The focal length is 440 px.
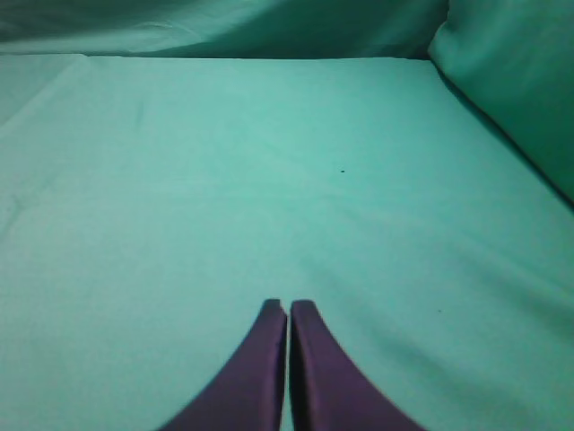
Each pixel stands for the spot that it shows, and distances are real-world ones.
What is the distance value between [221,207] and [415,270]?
0.164m

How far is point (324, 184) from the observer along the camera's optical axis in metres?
0.399

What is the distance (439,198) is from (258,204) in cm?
15.5

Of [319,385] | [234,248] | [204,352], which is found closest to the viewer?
[319,385]

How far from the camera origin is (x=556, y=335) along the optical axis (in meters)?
0.273

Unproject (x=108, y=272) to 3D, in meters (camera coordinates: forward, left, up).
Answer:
(0.316, 0.128, -0.052)

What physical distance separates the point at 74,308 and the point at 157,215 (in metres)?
0.099

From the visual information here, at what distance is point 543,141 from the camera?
15.44 inches

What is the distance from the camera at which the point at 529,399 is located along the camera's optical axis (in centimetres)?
24.3

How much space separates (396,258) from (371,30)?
0.425 m

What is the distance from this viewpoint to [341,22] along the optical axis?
632 mm

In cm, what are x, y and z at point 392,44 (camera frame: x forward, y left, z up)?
(64.9, -15.2, 22.7)

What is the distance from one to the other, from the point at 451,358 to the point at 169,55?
572 mm

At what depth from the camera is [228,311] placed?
290 mm

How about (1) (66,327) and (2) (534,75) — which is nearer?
(1) (66,327)

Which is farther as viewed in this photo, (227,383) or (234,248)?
(234,248)

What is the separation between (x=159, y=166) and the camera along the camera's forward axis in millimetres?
423

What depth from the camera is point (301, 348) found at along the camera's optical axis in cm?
9.0

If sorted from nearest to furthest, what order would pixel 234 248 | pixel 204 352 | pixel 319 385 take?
pixel 319 385 → pixel 204 352 → pixel 234 248

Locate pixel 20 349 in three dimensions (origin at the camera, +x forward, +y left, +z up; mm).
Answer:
(268, 162, -91)

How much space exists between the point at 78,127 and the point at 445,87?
1.441 feet

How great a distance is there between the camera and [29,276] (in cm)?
31.3

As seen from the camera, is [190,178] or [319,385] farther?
[190,178]
